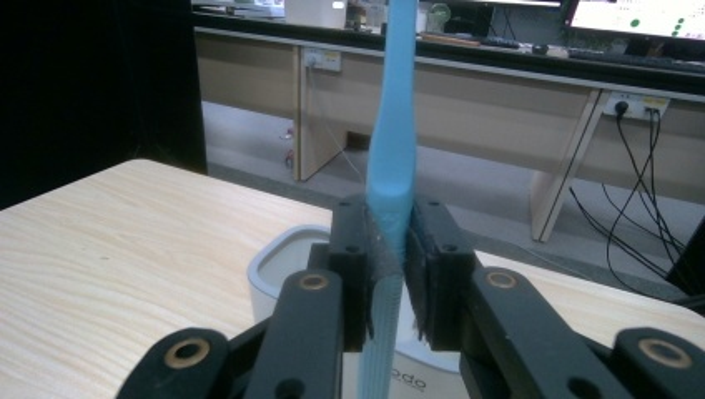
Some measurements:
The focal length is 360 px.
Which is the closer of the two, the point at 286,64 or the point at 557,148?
The point at 557,148
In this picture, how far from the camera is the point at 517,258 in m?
1.44 m
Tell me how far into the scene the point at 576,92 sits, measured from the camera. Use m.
1.24 m
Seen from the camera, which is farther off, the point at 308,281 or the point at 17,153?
The point at 17,153
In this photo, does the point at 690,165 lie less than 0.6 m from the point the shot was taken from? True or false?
False
